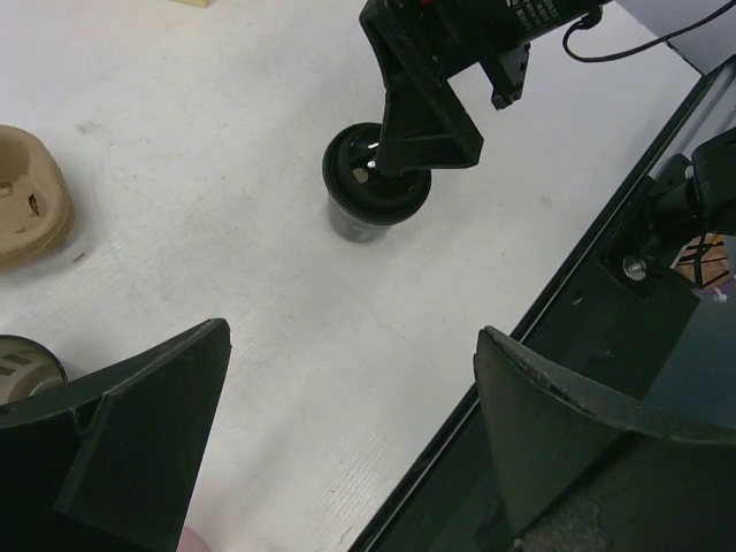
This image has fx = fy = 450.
Input: Estimate depth: the point at (86, 283). No need to be exact. Spell it out.
Output: Fifteen inches
Input: How far away does the point at (447, 96) sit from the point where this was shot? No need to be exact. Spell it out.
Output: Nine inches
Input: I'm trying to figure out if the point at (78, 500) or the point at (415, 96) is closer to the camera. Which?
Output: The point at (78, 500)
Input: What's the camera depth reading for the point at (712, 369)? No need to be exact. Spell it out.
Output: Twenty inches
Input: Tell me whether the point at (637, 61) is closer to the camera than the point at (395, 497). (Y/N)
Output: N
Input: Q: distance between the point at (712, 369) and the point at (78, 500)? No need to be exact. Spell it out.
Output: Twenty-four inches
Input: how far apart the point at (447, 96) and the point at (637, 61)
No need to be exact. Spell it out.
Output: Twenty inches
